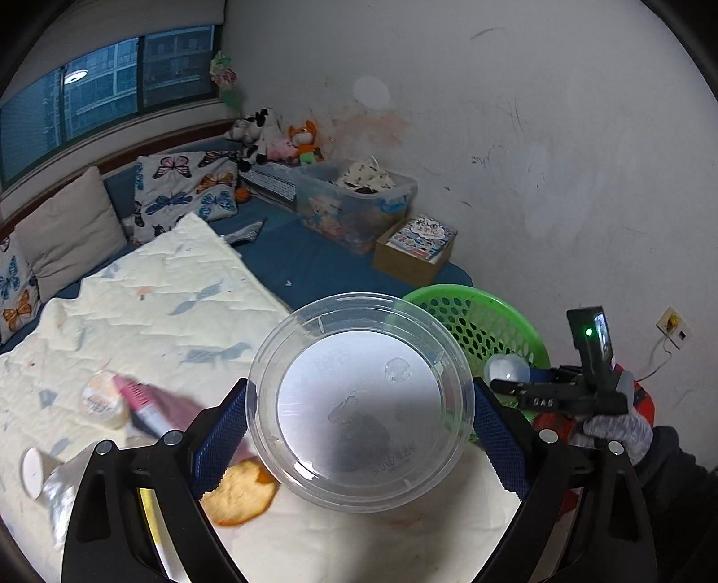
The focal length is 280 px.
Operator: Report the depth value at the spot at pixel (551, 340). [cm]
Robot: ~85.5 centimetres
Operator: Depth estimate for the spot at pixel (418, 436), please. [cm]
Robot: ~9.7 centimetres
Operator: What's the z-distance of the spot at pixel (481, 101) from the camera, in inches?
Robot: ~25.2 inches
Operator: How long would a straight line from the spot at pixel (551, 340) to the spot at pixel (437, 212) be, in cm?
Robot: ~66.3 centimetres
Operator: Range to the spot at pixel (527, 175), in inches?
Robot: ~26.7 inches
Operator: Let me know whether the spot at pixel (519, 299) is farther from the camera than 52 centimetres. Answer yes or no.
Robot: Yes
